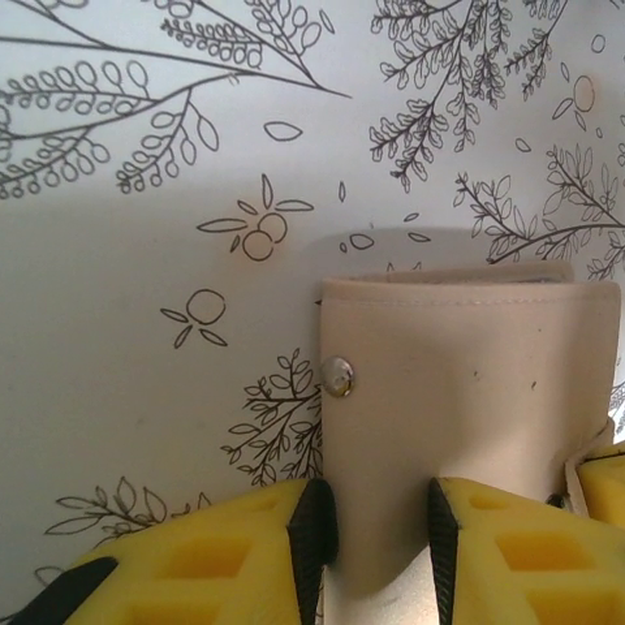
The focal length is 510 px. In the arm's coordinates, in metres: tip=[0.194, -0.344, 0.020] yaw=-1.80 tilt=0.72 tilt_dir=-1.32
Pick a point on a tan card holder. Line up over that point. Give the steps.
Tan card holder: pixel (464, 379)
Spot straight below the gripper: (373, 498)
Gap right in the image ≈ 0.012 m
Gap up in the image ≈ 0.022 m
Image right, in the arm's axes = (cos(yaw), sin(yaw)) = (cos(-1.80), sin(-1.80)) = (-0.227, -0.974)
Image up, in the arm's axes = (-sin(yaw), cos(yaw)) = (0.974, -0.227)
Move = gap right * image right + gap up * image up = 0.012 * (-0.227, -0.974) + 0.022 * (0.974, -0.227) = (0.019, -0.017) m
Goal = tip + move = (0.194, -0.344) + (0.019, -0.017) = (0.213, -0.361) m
Distance to move = sqrt(0.019^2 + (-0.017)^2) = 0.025 m
Lined up already (within 0.02 m)? 0.025 >= 0.02, so no
